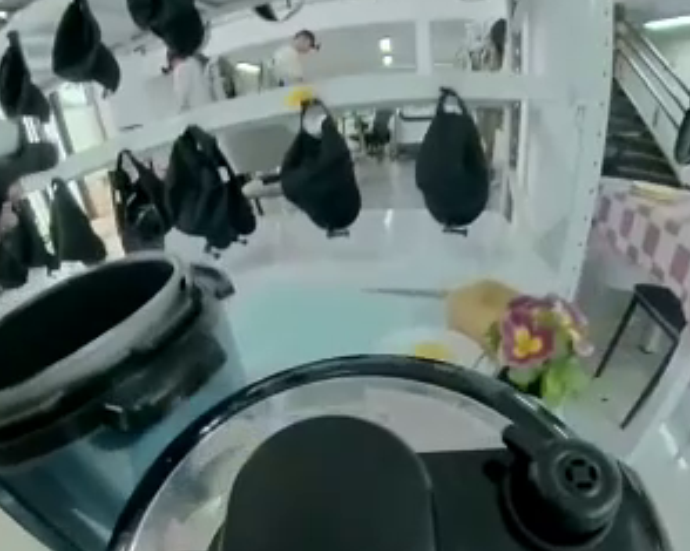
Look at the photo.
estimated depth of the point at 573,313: 29.5 centimeters.
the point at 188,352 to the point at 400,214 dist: 118.8 centimeters.
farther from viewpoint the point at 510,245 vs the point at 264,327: The point at 510,245.
